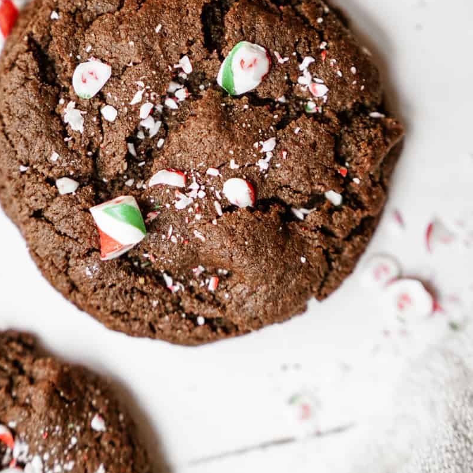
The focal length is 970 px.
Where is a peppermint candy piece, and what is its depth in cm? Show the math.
Position in the image: (118, 225)
Edge pixels: (113, 258), (123, 196)
Apparent size = √((123 − 113)² + (258 − 196)²) = 63 px
Real size ≈ 1.2 cm
Depth = focal length × real size / apparent size = 970 × 1.2 / 63 = 18.5 cm
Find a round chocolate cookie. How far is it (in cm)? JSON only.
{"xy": [188, 137], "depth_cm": 18.7}
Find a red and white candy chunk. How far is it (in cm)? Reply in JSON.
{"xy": [5, 1], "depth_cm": 21.2}
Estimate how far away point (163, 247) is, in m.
0.19
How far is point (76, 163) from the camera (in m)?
0.19
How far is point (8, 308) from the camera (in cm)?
21.8
